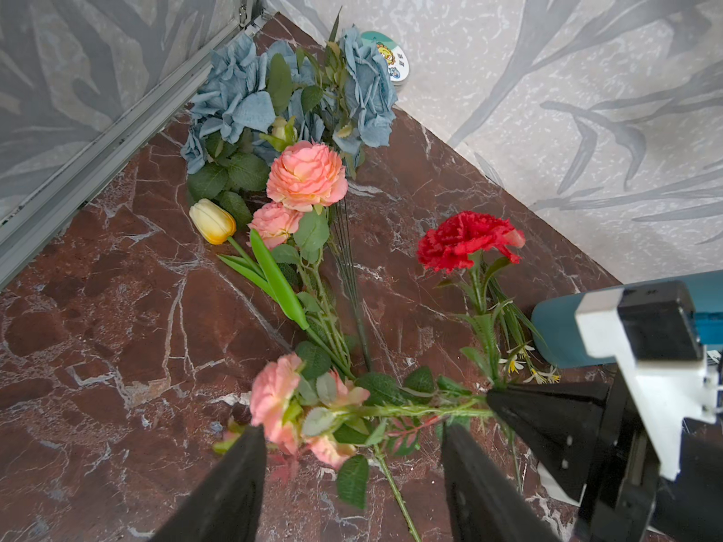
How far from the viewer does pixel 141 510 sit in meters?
0.236

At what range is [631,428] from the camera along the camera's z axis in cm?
18.7

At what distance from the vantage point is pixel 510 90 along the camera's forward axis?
1.525ft

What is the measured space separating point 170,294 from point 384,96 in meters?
0.273

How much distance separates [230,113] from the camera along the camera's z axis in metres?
0.256

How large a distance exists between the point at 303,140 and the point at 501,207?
1.306ft

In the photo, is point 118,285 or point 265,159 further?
point 265,159

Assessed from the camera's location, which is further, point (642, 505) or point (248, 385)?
point (248, 385)

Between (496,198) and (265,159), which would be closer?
(265,159)

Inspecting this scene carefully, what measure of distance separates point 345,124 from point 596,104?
0.391 meters

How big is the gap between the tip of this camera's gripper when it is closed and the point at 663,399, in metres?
0.172

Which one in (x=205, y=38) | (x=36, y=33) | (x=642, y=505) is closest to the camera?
(x=642, y=505)

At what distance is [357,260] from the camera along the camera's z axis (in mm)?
390

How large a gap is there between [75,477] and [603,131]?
2.364 feet

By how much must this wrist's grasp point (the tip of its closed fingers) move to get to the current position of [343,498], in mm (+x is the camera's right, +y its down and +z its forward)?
(-15, 151, 192)

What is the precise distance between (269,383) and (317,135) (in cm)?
23.8

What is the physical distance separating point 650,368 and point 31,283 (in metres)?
0.436

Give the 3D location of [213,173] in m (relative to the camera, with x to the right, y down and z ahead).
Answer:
(-0.153, -0.095, 0.309)

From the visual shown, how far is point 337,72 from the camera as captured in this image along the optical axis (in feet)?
0.951

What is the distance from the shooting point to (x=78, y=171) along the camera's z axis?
1.067 feet

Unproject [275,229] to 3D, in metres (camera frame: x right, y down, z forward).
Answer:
(-0.084, -0.038, 0.294)

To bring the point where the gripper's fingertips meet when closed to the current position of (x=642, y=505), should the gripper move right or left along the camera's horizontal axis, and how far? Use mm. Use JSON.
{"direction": "right", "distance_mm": 144}

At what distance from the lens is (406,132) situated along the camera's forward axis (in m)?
0.501

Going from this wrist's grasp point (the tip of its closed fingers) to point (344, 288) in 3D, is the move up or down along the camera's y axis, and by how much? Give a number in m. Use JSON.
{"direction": "up", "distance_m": 0.030}

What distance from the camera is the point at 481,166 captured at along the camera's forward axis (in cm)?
57.5

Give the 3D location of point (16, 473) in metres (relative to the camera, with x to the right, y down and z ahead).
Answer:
(-0.250, 0.137, 0.214)

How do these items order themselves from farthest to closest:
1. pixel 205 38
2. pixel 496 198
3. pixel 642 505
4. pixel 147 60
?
pixel 496 198
pixel 205 38
pixel 147 60
pixel 642 505
